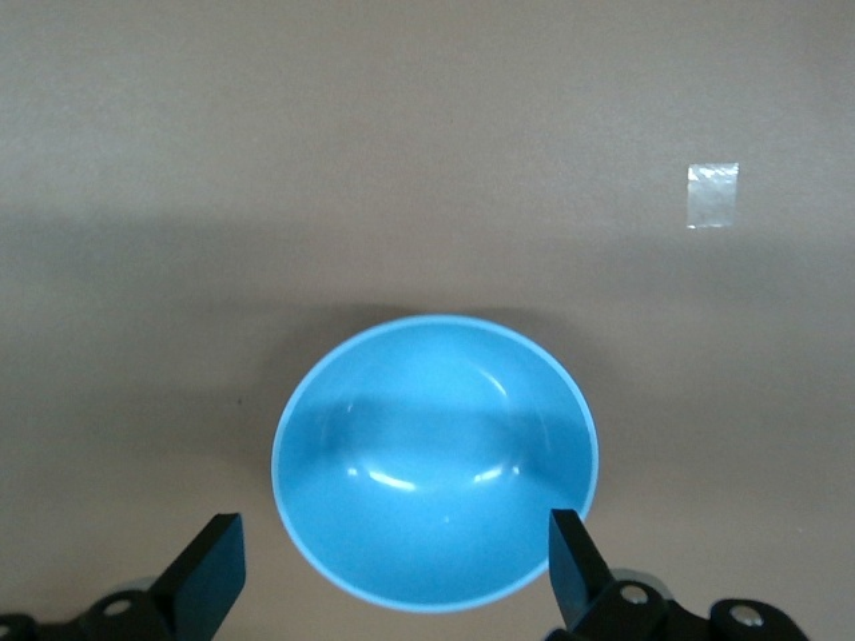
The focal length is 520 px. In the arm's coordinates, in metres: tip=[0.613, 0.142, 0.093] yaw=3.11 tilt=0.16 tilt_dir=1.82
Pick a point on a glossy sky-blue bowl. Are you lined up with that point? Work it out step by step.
Glossy sky-blue bowl: at (434, 437)
Spot straight below the gripper: (402, 406)
Error right in the image ≈ 0.017 m
Error up in the image ≈ -0.017 m
Image right, in the arm's axes = (cos(yaw), sin(yaw)) = (cos(3.11), sin(3.11)) = (-1.000, 0.032)
Image up, in the arm's axes = (-sin(yaw), cos(yaw)) = (-0.032, -1.000)
Move = error right × image right + error up × image up = 0.017 × (-1.000, 0.032) + (-0.017) × (-0.032, -1.000) = (-0.016, 0.018) m
New position = tip + move = (0.613, 0.142) + (-0.016, 0.018) = (0.597, 0.160) m
Distance to move = √((-0.016)² + 0.018²) = 0.024 m
Lined up (within 0.02 m)? 0.024 ≥ 0.02, so no
